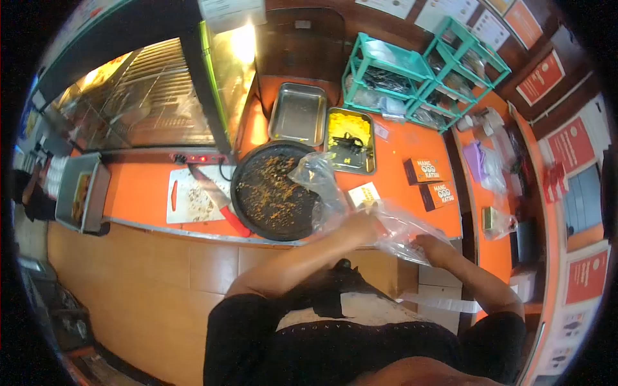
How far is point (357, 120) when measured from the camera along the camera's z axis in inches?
33.23

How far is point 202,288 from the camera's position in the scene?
1264 mm

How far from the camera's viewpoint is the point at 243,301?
10.45 inches

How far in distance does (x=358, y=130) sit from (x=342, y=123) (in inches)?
3.13

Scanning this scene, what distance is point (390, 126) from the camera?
889 mm

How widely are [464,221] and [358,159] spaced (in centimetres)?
97.5

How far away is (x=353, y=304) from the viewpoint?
32.7cm

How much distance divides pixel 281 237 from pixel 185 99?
470 millimetres

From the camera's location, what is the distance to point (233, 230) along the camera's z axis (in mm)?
612

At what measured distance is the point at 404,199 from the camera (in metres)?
0.794

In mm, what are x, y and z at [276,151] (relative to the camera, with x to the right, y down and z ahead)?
(-142, -160, 704)

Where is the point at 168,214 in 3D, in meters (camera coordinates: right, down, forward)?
(-0.544, 0.074, 0.583)

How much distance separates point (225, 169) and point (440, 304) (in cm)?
128.1

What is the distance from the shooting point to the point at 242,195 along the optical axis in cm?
62.5

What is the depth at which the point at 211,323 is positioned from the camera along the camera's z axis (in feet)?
0.796

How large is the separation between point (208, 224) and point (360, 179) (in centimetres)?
58.7

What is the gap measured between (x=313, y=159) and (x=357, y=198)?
0.678 feet

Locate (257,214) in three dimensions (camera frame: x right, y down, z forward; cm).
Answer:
(-18.7, 6.1, 61.4)
